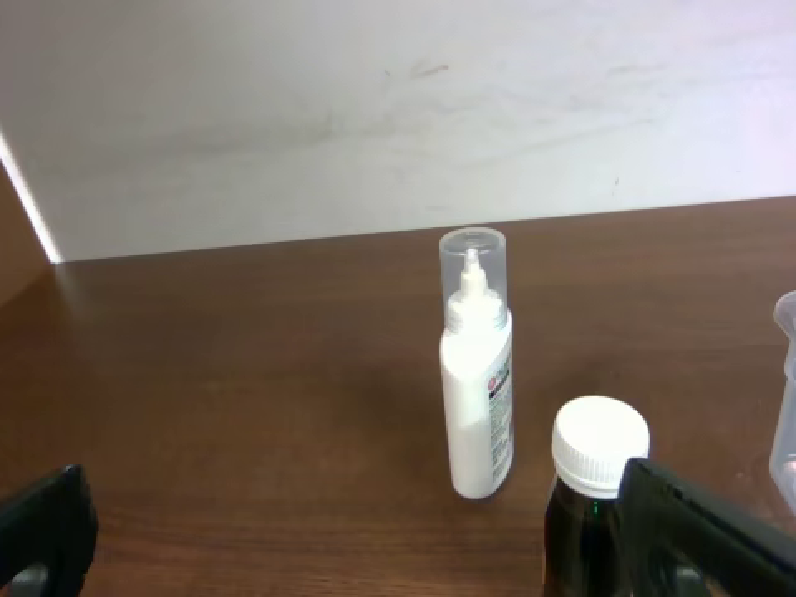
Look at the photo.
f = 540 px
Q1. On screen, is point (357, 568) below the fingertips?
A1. Yes.

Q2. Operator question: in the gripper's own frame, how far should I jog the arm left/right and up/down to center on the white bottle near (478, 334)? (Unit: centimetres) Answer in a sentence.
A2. Move 5 centimetres to the right and 5 centimetres down.

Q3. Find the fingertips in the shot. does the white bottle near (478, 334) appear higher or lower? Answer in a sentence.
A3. In the shot, the white bottle near (478, 334) appears higher than the fingertips.

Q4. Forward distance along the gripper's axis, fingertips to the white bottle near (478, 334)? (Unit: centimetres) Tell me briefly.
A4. About 14 centimetres, forward only.

